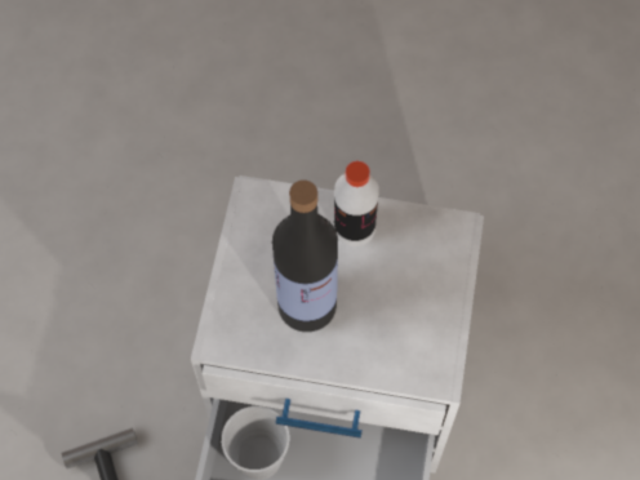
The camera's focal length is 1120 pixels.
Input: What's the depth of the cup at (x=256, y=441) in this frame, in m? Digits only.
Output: 1.58
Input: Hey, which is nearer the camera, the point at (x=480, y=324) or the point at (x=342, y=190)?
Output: point at (x=342, y=190)
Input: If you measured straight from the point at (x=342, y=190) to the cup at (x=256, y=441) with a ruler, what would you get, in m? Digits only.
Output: 0.42
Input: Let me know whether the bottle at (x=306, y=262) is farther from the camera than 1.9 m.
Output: No
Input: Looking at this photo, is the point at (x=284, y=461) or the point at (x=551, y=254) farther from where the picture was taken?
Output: point at (x=551, y=254)
